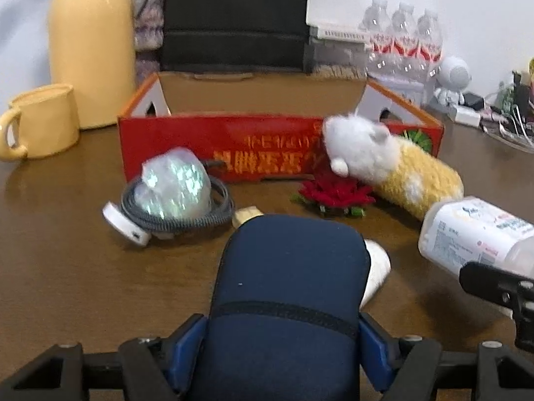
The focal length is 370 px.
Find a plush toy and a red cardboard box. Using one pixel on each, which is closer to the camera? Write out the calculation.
Plush toy: at (363, 150), depth: about 28.2 cm
Red cardboard box: at (259, 123), depth: about 31.8 cm
Compare the depths: 28.2 < 31.8
Closer to the camera: plush toy
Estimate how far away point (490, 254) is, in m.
0.185
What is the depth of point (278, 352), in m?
0.121
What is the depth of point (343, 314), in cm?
13.4
